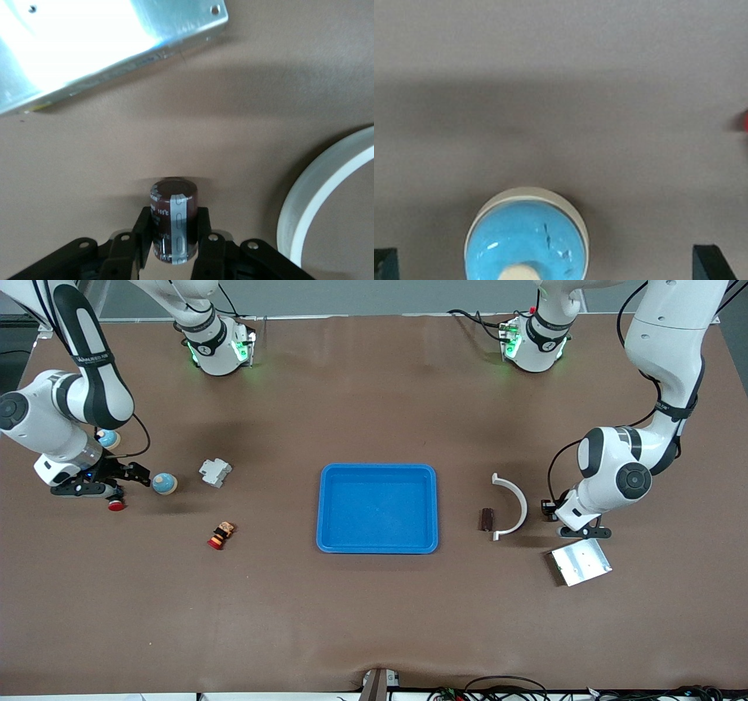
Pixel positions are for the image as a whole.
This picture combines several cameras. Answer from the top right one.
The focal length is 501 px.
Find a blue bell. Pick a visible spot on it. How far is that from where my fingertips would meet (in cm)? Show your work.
Where the fingertips would meet: at (545, 256), depth ~ 16.4 cm
Blue bell: at (527, 256), depth ~ 22.8 cm
Ahead = object depth - fingertip depth = 22.8 - 16.4 = 6.4 cm
Right of the fingertips ~ -1.2 cm
Down from the fingertips ~ 2.4 cm
Total distance = sqrt(ahead**2 + right**2 + down**2) = sqrt(6.4**2 + (-1.2)**2 + 2.4**2) = 6.9 cm
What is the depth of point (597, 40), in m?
0.25
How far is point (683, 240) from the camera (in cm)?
26.4
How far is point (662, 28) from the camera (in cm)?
25.3
